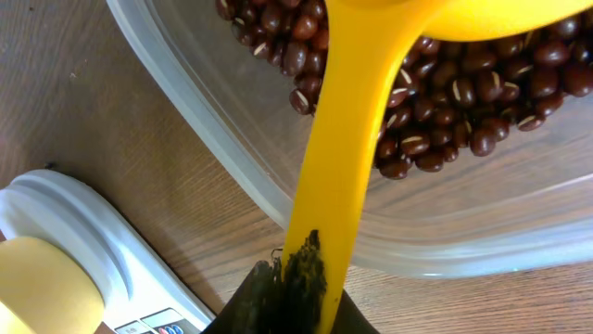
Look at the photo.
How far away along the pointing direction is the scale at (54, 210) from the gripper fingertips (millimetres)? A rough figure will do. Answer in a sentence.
Depth-wise, along the approach, the scale lies in front of the fingers by 112 mm.
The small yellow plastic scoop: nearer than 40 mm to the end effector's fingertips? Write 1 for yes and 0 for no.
0
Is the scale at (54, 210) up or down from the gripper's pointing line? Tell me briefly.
Go down.
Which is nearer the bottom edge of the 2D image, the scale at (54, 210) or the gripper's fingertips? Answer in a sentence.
The gripper's fingertips are closer to the bottom edge than the scale at (54, 210).
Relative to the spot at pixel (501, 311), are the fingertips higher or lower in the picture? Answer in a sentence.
The fingertips are higher in the picture.
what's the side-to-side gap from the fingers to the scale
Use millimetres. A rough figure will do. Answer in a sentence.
The lateral shift required before the jaws line up with the scale is 176 mm to the left.
